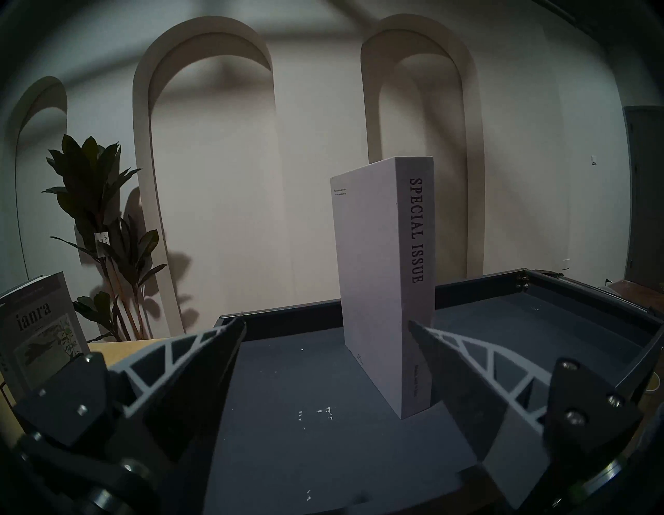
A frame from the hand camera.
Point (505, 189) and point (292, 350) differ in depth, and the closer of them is point (292, 350).
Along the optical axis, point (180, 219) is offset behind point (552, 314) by 109cm.
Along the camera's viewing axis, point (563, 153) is 162cm out.
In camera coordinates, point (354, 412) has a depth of 28cm.
